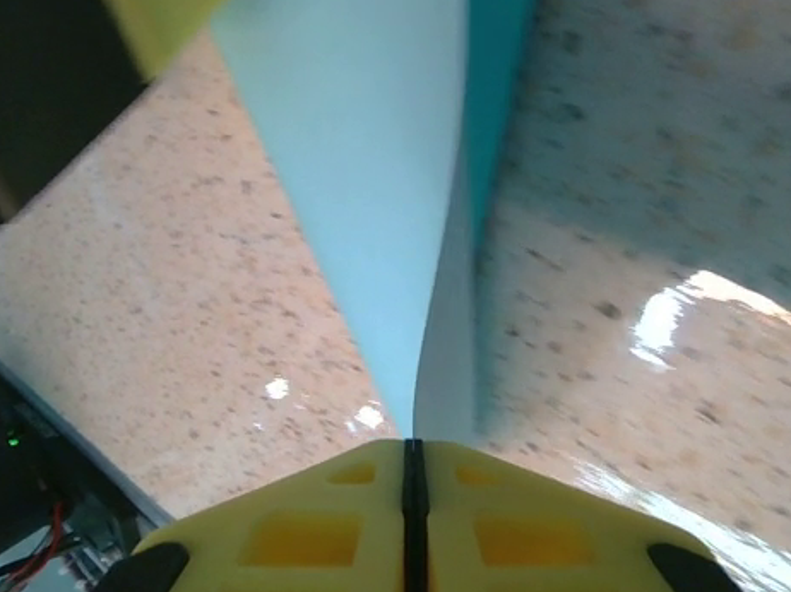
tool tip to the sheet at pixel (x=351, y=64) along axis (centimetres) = 7.0
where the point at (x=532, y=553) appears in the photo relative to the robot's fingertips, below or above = below
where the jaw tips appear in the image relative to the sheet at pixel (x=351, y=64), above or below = below
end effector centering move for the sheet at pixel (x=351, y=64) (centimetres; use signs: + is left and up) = (+1.3, +4.1)
